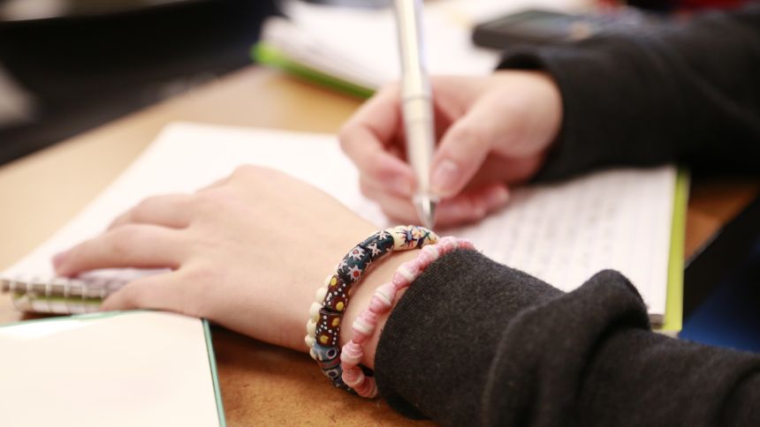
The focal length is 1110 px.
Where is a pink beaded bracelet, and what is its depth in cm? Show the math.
Pixel: (384, 307)
Opposite edges: (344, 381), (448, 236)
Size in the image = √((448 - 344)² + (381 - 236)²) = 178 px
Real size ≈ 6.5 cm
Depth = focal length × real size / size in the image = 1110 × 6.5 / 178 = 40.5 cm
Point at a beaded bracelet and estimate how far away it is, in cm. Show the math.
Pixel: (342, 292)
Opposite edges: (312, 357), (395, 227)
Size in the image = √((395 - 312)² + (357 - 227)²) = 154 px
Real size ≈ 5.8 cm
Depth = focal length × real size / size in the image = 1110 × 5.8 / 154 = 41.8 cm
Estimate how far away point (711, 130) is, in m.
0.58
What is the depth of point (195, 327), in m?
0.42
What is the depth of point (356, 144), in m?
0.53
